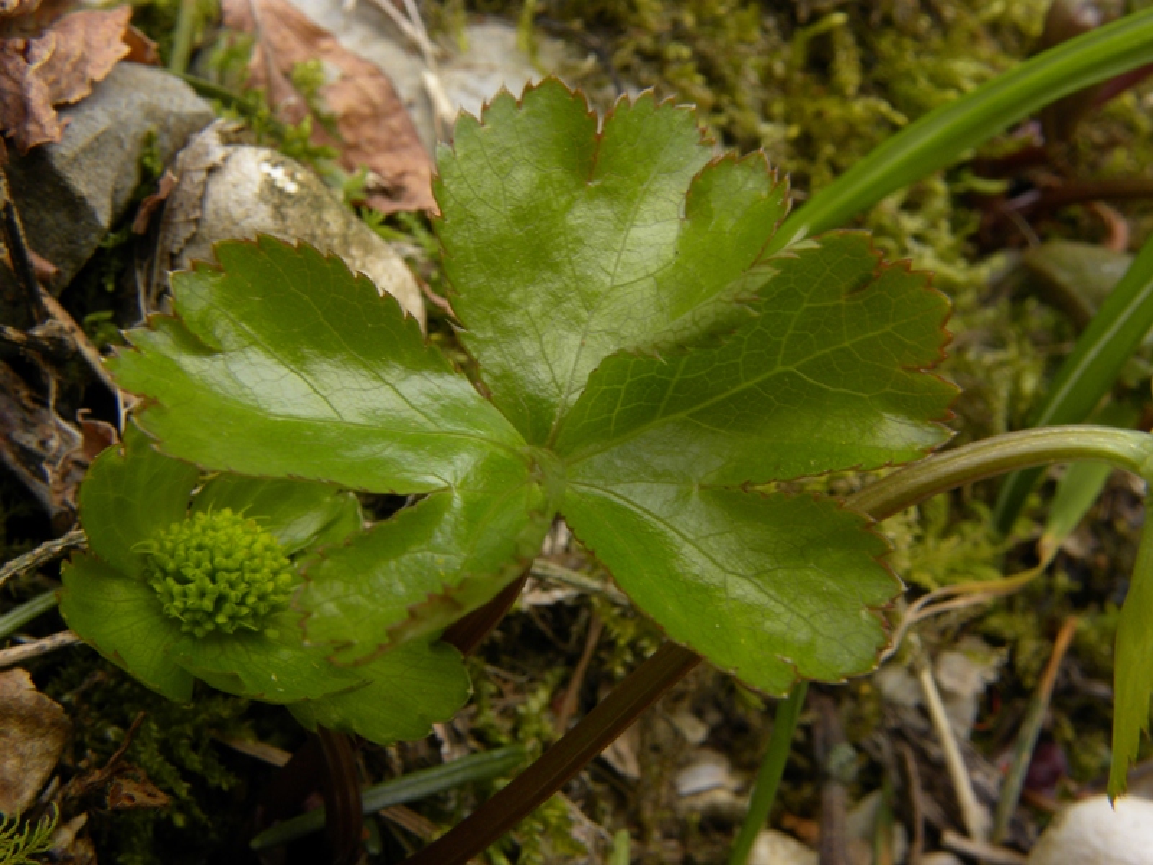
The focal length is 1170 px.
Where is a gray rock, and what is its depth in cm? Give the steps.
Position in the image: (271, 209)
Edge pixels: (179, 180), (418, 287)
Span in pixels = √((418 - 179)² + (287 - 180)²) = 262 px
Real span ≈ 2.3 cm
Distance = focal length × real span / span in pixels = 1170 × 2.3 / 262 = 10.3 cm
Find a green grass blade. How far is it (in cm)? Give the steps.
Position in the image: (402, 792)
Edge pixels: (250, 844), (523, 751)
Span in pixels = √((523 - 250)² + (844 - 751)²) = 288 px
Real span ≈ 2.3 cm
Distance = focal length × real span / span in pixels = 1170 × 2.3 / 288 = 9.3 cm
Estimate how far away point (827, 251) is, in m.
0.08
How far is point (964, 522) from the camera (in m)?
0.13
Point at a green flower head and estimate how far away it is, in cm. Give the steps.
Position in the image: (234, 594)
Edge pixels: (81, 505), (450, 715)
Span in pixels = √((450 - 81)² + (715 - 505)²) = 425 px
Real span ≈ 2.8 cm
Distance = focal length × real span / span in pixels = 1170 × 2.8 / 425 = 7.7 cm
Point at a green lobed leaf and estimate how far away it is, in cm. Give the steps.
Position in the image: (747, 436)
Edge pixels: (673, 635), (872, 250)
Span in pixels = √((872 - 673)² + (635 - 250)²) = 433 px
Real span ≈ 2.9 cm
Distance = focal length × real span / span in pixels = 1170 × 2.9 / 433 = 7.8 cm
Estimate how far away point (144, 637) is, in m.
0.08
